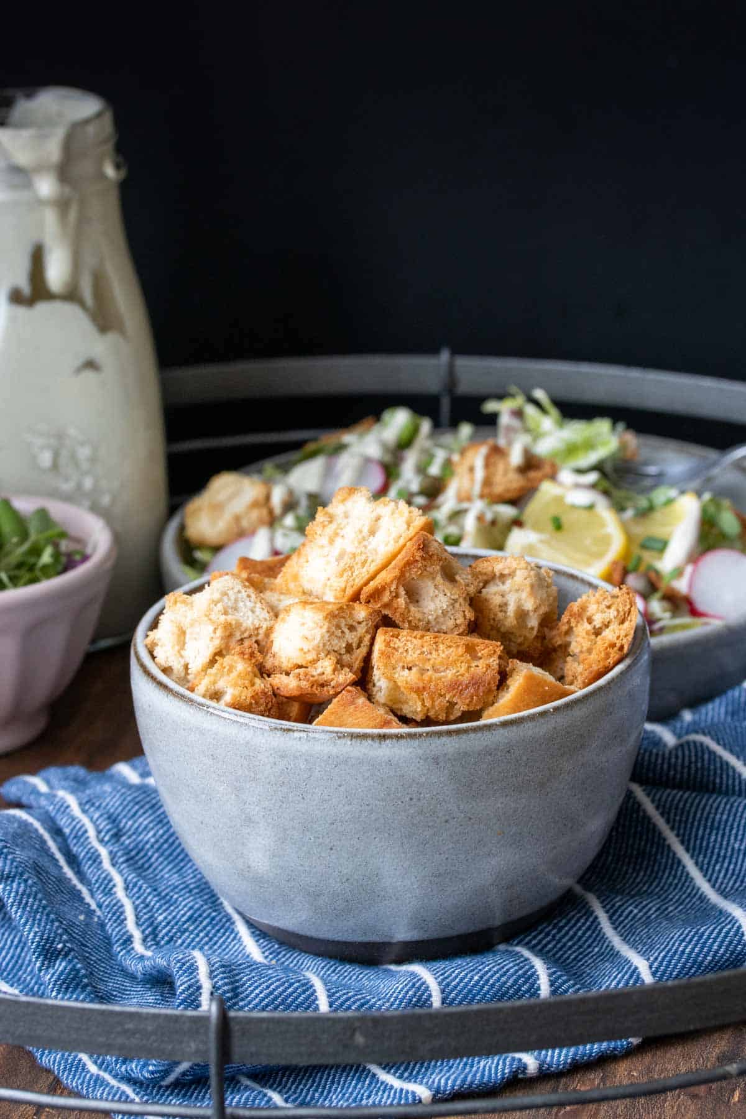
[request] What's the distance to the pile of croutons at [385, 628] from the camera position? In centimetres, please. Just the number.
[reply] 51
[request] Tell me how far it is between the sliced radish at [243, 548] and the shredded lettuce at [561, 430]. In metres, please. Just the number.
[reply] 0.15
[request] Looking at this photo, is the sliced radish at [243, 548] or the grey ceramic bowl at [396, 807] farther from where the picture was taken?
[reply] sliced radish
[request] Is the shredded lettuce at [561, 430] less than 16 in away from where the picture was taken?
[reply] No
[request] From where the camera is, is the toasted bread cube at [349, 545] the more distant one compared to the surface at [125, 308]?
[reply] No
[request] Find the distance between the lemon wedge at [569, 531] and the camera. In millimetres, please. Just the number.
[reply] 722
